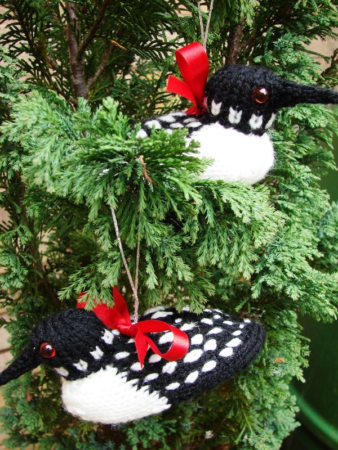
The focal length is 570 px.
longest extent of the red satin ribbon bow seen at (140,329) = 2.4in.
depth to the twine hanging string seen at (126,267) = 10.5in.
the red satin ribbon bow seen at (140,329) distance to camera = 11.1in.
